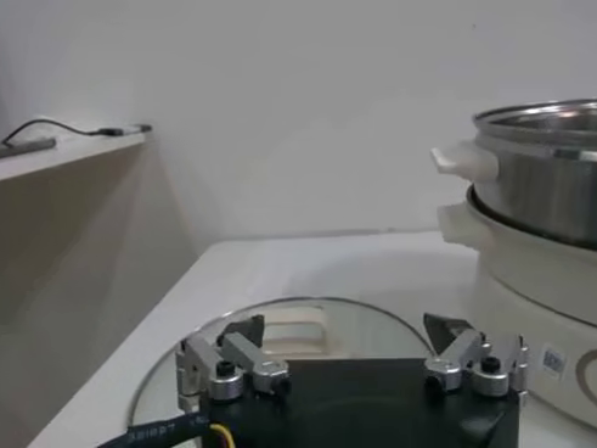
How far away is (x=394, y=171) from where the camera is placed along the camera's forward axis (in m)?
0.676

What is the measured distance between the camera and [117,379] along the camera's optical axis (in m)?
0.415

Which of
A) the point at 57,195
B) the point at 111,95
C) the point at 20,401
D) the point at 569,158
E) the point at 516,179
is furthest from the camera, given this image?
the point at 20,401

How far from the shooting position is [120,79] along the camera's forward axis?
70.3 cm

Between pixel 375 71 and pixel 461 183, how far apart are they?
0.235 metres

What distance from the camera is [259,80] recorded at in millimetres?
664

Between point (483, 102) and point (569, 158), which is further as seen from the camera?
point (483, 102)

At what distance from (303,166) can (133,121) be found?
12.31 inches

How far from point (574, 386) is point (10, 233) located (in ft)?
3.182

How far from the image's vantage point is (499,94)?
0.606m

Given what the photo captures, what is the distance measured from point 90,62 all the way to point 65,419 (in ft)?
1.896

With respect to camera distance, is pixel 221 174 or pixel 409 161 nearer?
pixel 409 161

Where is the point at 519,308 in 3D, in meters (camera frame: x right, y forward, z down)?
(0.178, 0.308, 0.068)

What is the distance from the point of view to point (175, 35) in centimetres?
66.3

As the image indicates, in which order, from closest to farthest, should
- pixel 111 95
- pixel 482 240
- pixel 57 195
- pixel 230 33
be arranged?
pixel 482 240
pixel 230 33
pixel 111 95
pixel 57 195

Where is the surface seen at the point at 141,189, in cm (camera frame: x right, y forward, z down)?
(-29.1, 76.4, -6.5)

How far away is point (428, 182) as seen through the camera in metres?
0.672

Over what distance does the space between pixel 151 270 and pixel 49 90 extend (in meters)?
0.370

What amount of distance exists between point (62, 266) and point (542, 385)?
2.862ft

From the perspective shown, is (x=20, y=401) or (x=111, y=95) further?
(x=20, y=401)

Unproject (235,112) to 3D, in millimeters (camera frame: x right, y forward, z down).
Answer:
(-106, 688, -189)

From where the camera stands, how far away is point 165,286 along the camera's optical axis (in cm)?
82.7

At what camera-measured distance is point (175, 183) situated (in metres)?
0.749
